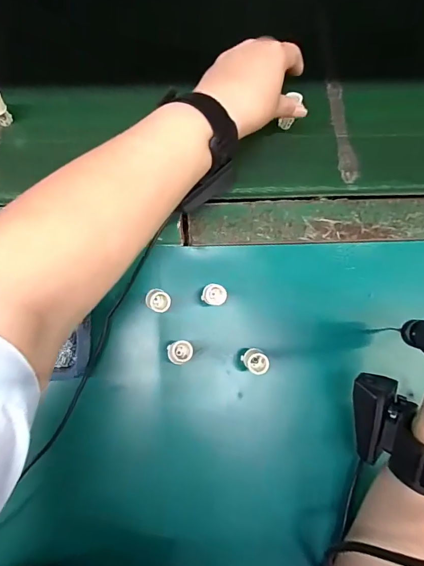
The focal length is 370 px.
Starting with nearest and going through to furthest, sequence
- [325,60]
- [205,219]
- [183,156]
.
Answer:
[183,156] → [205,219] → [325,60]

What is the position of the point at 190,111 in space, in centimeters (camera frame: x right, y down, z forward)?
(-1.7, -13.0, 27.0)

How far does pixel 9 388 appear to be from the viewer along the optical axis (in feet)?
0.554

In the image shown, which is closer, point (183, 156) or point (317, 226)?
point (183, 156)

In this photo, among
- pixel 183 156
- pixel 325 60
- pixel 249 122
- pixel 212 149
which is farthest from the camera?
pixel 325 60

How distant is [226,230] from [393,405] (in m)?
0.217

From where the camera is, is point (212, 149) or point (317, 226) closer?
point (212, 149)

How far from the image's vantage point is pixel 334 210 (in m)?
0.415

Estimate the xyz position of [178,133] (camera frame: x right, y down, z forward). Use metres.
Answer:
(-0.024, -0.106, 0.253)

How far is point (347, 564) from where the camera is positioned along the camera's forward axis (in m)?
0.328

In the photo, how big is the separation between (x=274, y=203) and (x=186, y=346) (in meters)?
0.187

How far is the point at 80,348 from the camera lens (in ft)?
1.125

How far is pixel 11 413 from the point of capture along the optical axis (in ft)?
0.560

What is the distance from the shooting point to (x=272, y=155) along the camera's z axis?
1.547 ft

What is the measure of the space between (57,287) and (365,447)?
28.7 centimetres

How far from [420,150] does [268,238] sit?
0.263 meters

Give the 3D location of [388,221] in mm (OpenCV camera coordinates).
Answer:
(191, -69, 419)

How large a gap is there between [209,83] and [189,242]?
0.155m

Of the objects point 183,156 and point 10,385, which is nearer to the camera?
point 10,385

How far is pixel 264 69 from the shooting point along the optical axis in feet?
1.020

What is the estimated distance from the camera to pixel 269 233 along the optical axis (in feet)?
1.318

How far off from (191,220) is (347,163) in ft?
0.654

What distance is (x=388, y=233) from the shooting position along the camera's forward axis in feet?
1.364
